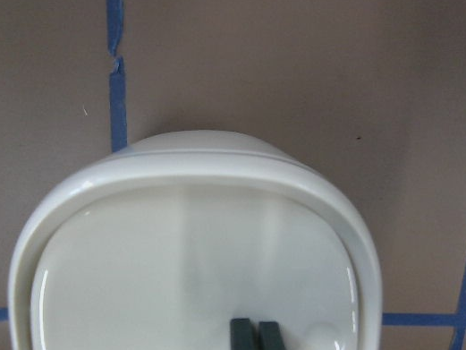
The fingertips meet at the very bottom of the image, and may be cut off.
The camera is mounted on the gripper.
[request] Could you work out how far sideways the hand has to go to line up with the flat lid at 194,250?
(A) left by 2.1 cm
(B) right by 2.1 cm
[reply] A
